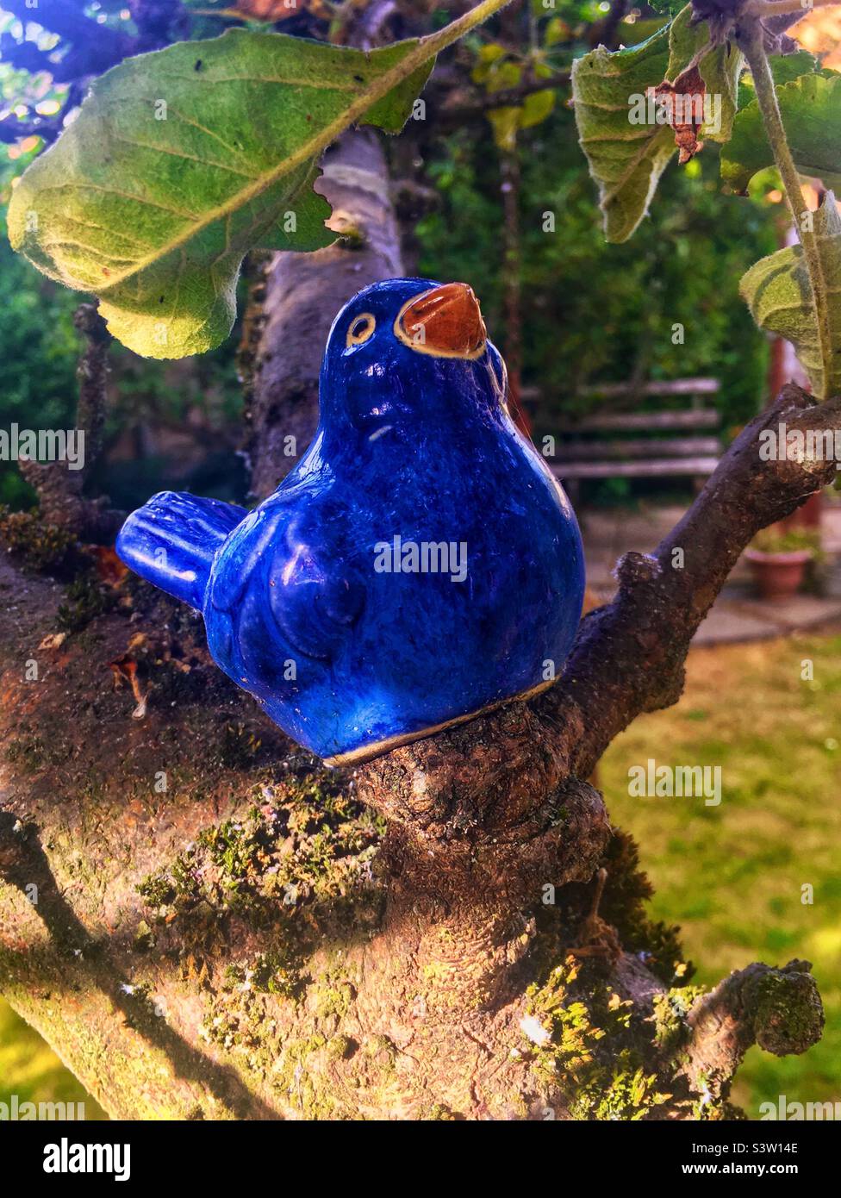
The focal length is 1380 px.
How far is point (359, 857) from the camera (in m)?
0.28
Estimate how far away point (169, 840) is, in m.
0.29
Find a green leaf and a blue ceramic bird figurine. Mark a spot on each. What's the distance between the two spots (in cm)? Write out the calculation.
Green leaf: at (199, 174), depth ≈ 23.7 cm
Blue ceramic bird figurine: at (386, 541), depth ≈ 25.0 cm
Difference in the image plane ≈ 7.0 cm
Depth difference = 25.0 - 23.7 = 1.3 cm
Straight-line distance = √(difference in the image plane² + depth difference²) = √(7.0² + 1.3²) = 7.1 cm
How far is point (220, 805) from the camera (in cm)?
28.8
